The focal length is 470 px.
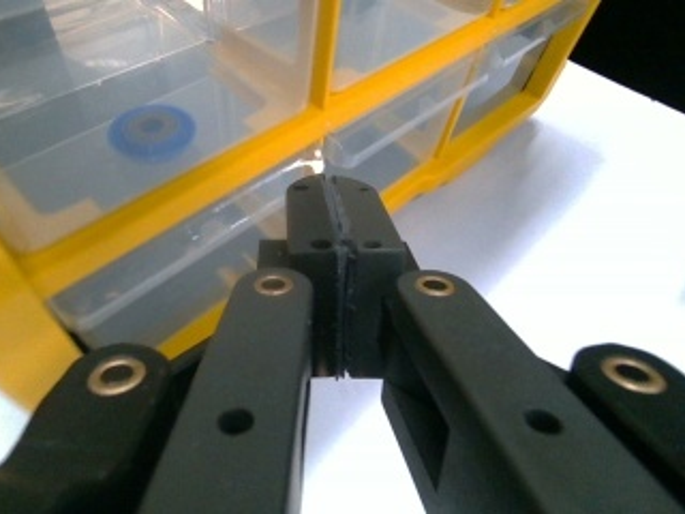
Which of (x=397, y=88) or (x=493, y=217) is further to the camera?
(x=493, y=217)

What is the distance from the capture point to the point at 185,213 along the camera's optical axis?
0.152m

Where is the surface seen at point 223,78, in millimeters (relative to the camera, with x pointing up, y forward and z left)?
(55, 141, 37)

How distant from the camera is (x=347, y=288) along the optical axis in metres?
0.095

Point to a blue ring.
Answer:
[150,133]

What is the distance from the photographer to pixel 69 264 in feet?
0.417

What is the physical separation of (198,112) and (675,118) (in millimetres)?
449

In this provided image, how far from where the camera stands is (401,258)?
94 millimetres

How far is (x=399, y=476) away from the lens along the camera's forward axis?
22.1cm

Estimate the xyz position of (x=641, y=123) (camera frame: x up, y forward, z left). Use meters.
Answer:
(0.115, 0.422, -0.255)

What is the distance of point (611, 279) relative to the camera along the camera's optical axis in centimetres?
31.2

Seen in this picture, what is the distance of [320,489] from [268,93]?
0.172m

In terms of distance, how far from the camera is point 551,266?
0.311 metres

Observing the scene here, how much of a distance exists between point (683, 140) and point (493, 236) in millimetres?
223

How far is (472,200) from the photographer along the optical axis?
338 millimetres

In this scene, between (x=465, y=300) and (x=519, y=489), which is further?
(x=465, y=300)

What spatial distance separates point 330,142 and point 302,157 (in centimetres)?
1.6

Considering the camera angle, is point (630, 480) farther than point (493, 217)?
No
